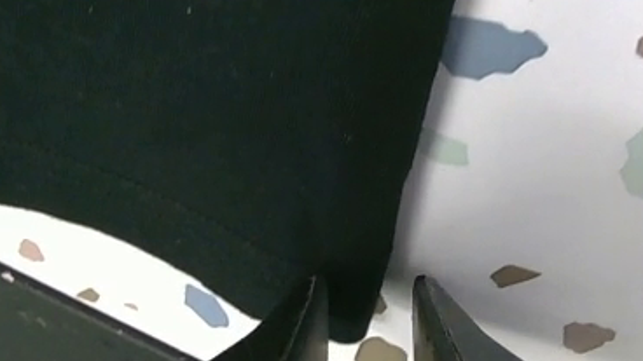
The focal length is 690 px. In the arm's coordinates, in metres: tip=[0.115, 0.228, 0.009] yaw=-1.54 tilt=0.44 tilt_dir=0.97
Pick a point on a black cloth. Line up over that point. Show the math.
Black cloth: pixel (138, 9)
Going straight down, the gripper lands at: (371, 286)
Gap right in the image ≈ -0.045 m
Gap up in the image ≈ 0.057 m
Image right, in the arm's axes = (cos(yaw), sin(yaw)) = (cos(-1.54), sin(-1.54)) = (0.031, -1.000)
Image up, in the arm's axes = (-sin(yaw), cos(yaw)) = (1.000, 0.031)
Move = gap right × image right + gap up × image up = -0.045 × (0.031, -1.000) + 0.057 × (1.000, 0.031) = (0.056, 0.047) m
New position = tip + move = (0.115, 0.228) + (0.056, 0.047) = (0.171, 0.275) m
Length of the move = √(0.056² + 0.047²) = 0.073 m
Lined up already (within 0.02 m)? 0.073 ≥ 0.02, so no
